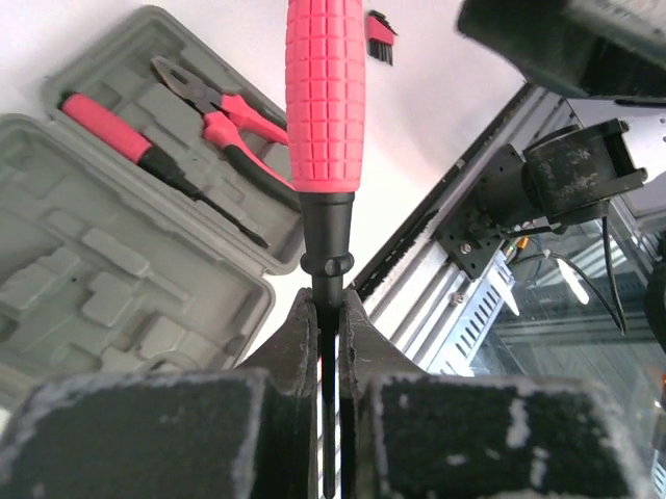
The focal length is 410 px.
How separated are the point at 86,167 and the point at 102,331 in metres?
0.103

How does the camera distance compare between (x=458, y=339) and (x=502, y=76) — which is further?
(x=502, y=76)

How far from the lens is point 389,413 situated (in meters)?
0.040

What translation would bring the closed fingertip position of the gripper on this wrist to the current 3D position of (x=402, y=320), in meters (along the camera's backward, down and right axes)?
(-0.229, 0.047, 0.064)

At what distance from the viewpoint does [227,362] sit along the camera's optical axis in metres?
0.272

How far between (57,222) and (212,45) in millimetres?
195

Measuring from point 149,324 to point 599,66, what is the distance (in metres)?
0.281

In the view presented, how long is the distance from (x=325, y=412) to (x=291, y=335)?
0.030 meters

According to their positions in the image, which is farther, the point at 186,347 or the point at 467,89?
the point at 467,89

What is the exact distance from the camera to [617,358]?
0.562 metres

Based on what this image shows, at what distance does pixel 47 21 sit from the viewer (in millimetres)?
279

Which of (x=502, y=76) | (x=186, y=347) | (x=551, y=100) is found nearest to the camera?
(x=186, y=347)

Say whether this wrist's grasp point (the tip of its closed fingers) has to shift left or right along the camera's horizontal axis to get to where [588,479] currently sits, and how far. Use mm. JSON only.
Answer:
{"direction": "right", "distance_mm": 21}

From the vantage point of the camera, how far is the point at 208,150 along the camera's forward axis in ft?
0.999

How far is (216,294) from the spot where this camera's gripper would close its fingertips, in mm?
165

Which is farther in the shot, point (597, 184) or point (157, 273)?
point (597, 184)

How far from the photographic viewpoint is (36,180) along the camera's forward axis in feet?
0.818

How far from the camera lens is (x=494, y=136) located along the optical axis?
521 millimetres

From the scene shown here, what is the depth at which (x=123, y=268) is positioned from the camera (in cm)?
25.5

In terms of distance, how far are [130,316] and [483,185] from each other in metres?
0.374

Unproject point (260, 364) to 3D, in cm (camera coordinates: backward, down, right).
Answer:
(-8.3, 2.3, -1.5)

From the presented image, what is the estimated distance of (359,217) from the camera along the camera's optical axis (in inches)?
14.98

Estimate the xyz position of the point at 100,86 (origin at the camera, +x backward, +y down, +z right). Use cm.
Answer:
(-27.8, -11.4, -16.3)

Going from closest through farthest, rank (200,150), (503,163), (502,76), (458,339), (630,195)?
(200,150), (458,339), (503,163), (502,76), (630,195)

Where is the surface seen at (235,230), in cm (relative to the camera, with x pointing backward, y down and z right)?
(-29.5, -1.5, -7.3)

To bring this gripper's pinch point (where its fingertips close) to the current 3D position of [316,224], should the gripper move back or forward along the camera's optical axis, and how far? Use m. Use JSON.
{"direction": "back", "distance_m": 0.036}

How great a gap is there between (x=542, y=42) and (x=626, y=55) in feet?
0.128
